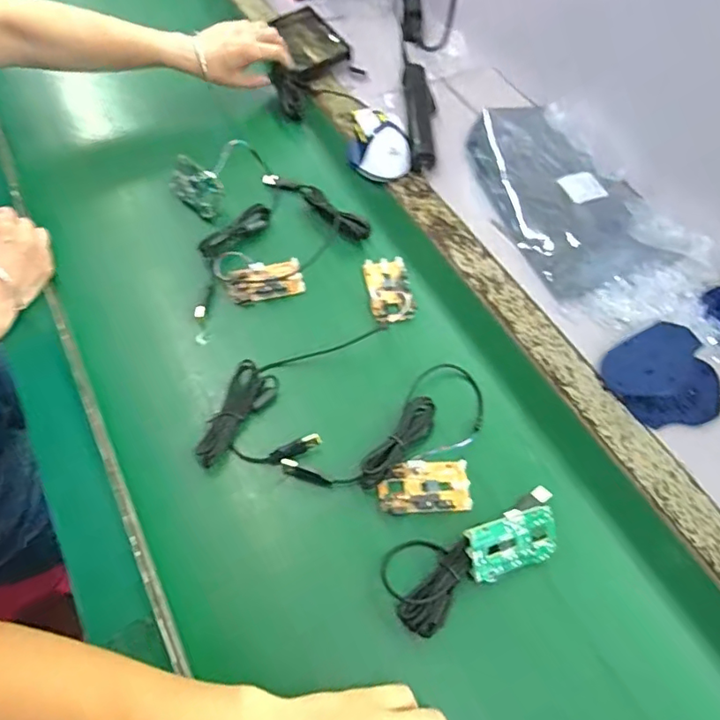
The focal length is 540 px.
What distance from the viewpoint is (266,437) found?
50.6 cm

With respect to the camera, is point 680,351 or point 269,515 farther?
point 680,351

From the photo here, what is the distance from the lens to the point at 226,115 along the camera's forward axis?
754 mm

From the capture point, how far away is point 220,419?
494 mm

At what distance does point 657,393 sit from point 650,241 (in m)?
0.204

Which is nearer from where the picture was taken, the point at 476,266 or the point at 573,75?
the point at 476,266

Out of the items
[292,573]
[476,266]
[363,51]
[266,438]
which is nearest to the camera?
[292,573]

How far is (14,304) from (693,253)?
755 millimetres

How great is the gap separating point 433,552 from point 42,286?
1.576 ft

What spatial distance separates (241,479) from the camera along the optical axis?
0.480 meters

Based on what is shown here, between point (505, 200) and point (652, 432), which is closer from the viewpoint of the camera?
point (652, 432)

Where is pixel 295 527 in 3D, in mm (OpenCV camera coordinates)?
(-57, 146, 469)

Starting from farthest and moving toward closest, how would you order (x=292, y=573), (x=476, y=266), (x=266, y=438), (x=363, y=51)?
(x=363, y=51) → (x=476, y=266) → (x=266, y=438) → (x=292, y=573)

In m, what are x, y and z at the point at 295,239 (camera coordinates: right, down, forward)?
(-0.077, -0.143, 0.635)

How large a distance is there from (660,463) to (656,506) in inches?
1.70

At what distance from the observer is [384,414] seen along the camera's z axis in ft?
1.679

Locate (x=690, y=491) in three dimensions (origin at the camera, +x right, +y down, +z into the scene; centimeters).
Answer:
(30.6, 12.2, 49.6)

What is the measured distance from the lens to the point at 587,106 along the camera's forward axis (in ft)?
3.011

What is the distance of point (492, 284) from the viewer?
2.014 feet

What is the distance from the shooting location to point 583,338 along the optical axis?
58.8 centimetres

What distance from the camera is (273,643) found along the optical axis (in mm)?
439

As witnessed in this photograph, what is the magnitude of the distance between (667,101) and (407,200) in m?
0.540

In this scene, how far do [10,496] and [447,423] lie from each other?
50.4 centimetres
